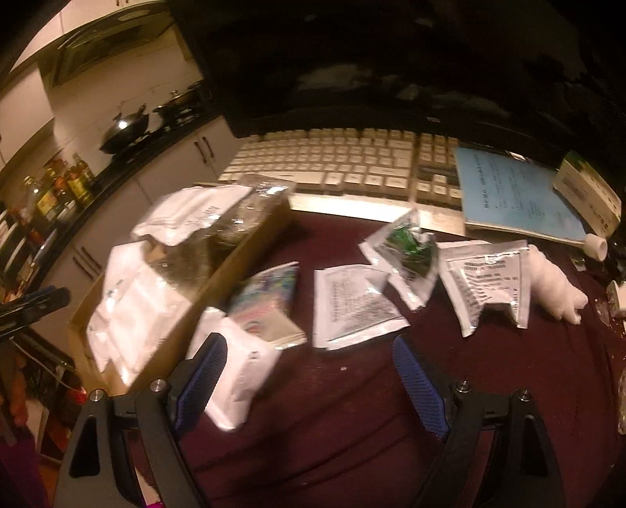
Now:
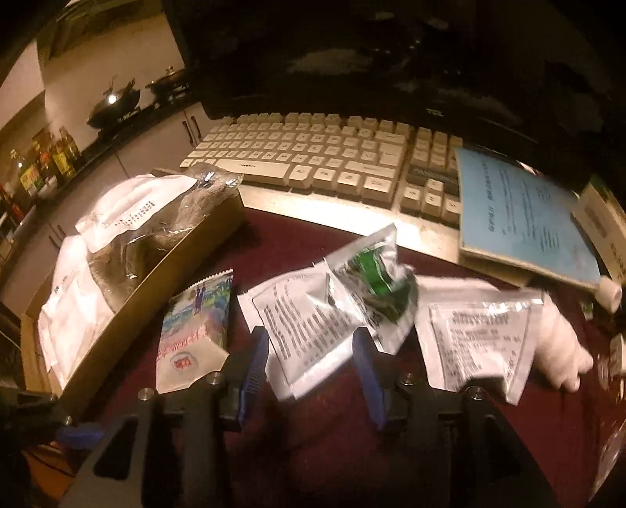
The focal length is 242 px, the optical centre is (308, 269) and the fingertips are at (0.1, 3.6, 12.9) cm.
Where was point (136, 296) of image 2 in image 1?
[213, 282]
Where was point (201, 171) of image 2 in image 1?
[254, 180]
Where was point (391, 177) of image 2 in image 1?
[406, 176]
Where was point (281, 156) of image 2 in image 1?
[314, 166]
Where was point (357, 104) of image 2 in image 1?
[369, 118]
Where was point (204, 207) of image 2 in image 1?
[266, 208]
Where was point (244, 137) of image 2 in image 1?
[276, 152]
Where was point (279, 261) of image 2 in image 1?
[330, 247]
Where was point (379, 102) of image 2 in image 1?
[387, 115]
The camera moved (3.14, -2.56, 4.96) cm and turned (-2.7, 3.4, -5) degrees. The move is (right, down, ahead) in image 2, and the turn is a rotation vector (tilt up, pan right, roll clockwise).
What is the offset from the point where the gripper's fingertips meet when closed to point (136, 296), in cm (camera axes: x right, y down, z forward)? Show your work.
In image 1: (213, 282)
Lens distortion: too large to triangulate
Estimated depth ≈ 14.0 cm
Right of the camera ≈ -12.3 cm
Down from the camera ≈ 1.9 cm
Offset = (right, down, depth) − fingertips = (-12.3, 1.9, 14.0) − (0.1, 3.6, 12.9) = (-12.4, -1.7, 1.1) cm
Would the fingertips close on that exact spot? no
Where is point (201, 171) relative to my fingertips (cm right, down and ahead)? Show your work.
In image 1: (254, 180)
Lens distortion: too large to triangulate
Estimated depth ≈ 18.9 cm
Right of the camera ≈ -9.6 cm
Down from the camera ≈ -8.8 cm
Offset = (right, down, depth) − fingertips = (-9.6, -8.8, 18.9) − (0.1, 3.6, 12.9) = (-9.7, -12.4, 6.0) cm
Would the fingertips close on that exact spot? no
